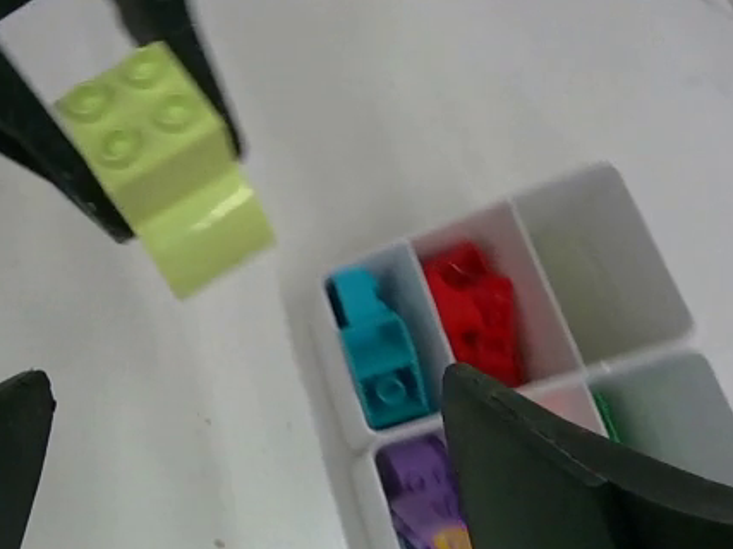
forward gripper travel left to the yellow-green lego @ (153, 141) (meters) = 0.050
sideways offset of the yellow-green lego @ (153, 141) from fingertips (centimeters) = left by 2.2
